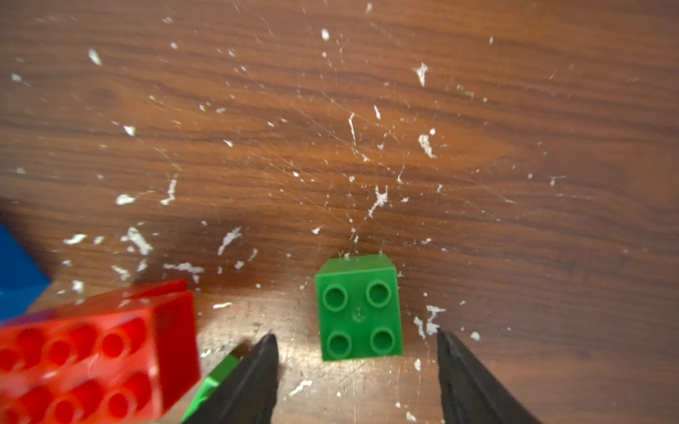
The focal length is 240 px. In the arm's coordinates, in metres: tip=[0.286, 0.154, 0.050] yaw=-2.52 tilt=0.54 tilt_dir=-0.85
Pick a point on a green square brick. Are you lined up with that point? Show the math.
Green square brick: pixel (360, 308)
Going straight down, the gripper lands at: (351, 349)
Error right in the picture ≈ 0.004 m
Error up in the picture ≈ 0.018 m
Picture right, in the arm's axes = (cos(yaw), sin(yaw)) = (cos(-2.52), sin(-2.52)) = (-0.813, -0.582)
Picture up, in the arm's axes = (-sin(yaw), cos(yaw)) = (0.582, -0.813)
Move = error right × picture right + error up × picture up = 0.004 × (-0.813, -0.582) + 0.018 × (0.582, -0.813) = (0.007, -0.017) m
Goal = tip + move = (0.286, 0.154) + (0.007, -0.017) = (0.293, 0.137) m
Distance to move = √(0.007² + (-0.017)²) = 0.018 m
Lined up (within 0.02 m)? 0.018 < 0.02, so yes
